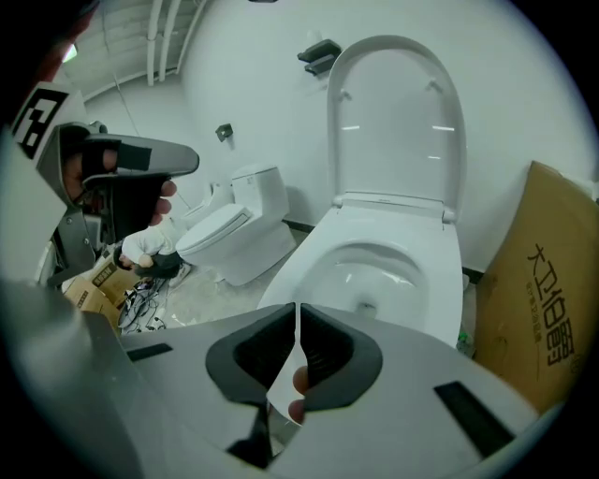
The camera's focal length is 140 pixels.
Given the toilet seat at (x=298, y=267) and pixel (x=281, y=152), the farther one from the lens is pixel (x=281, y=152).
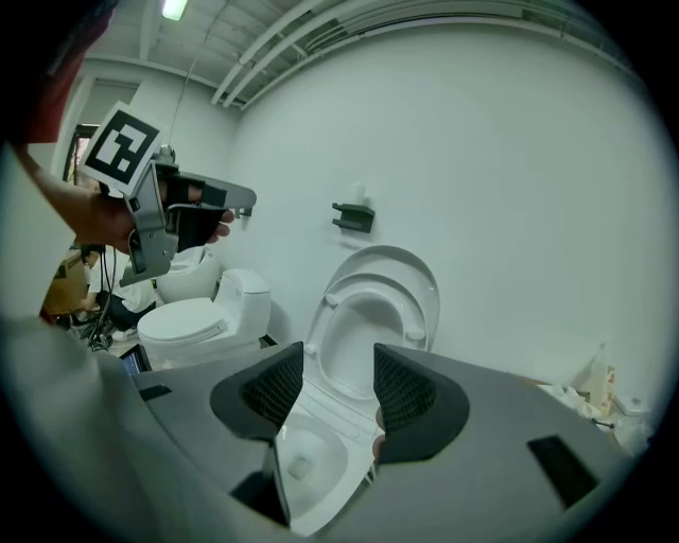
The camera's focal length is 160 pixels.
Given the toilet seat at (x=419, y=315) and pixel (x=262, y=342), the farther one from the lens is pixel (x=262, y=342).
